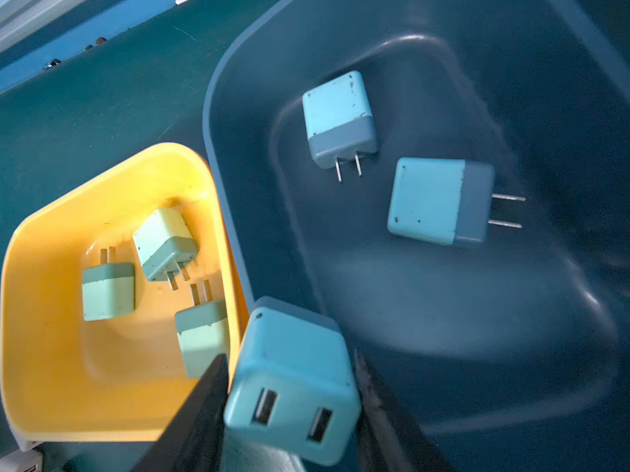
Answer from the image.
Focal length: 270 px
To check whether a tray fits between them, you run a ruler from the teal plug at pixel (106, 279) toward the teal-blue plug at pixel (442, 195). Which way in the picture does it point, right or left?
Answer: right
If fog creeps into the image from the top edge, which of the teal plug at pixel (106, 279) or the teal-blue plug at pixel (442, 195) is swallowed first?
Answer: the teal-blue plug
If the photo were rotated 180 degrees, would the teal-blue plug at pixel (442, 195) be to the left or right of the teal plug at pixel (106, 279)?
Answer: left
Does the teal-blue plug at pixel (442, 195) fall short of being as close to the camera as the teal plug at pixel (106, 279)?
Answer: no
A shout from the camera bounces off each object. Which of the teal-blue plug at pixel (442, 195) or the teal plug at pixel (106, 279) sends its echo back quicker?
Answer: the teal-blue plug
